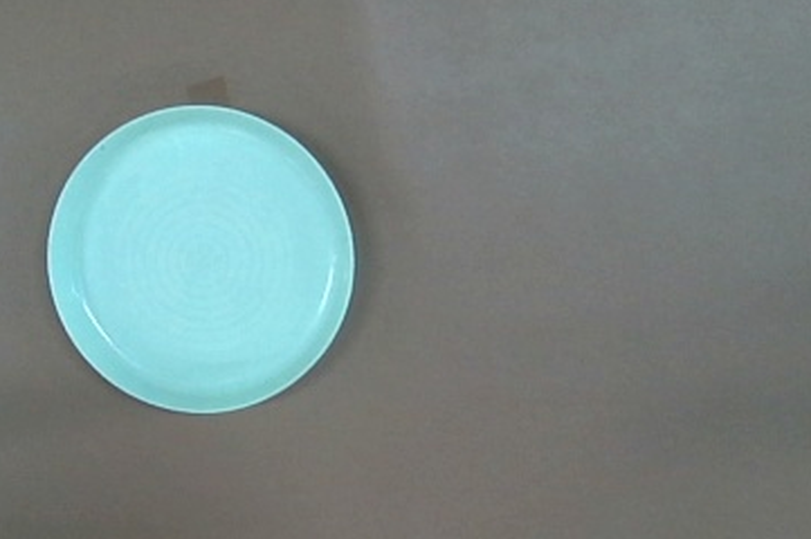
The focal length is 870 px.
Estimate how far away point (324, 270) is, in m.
0.54
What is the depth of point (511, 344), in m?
0.55
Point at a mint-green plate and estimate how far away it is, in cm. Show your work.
Position in the image: (198, 250)
Edges: (92, 150), (309, 368)
Size in pixels = √((309 - 92)² + (368 - 150)²) = 308 px
Actual size ≈ 18.8 cm
Distance from the camera = focal length × actual size / size in pixels = 870 × 18.8 / 308 = 53.1 cm
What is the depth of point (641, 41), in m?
0.52
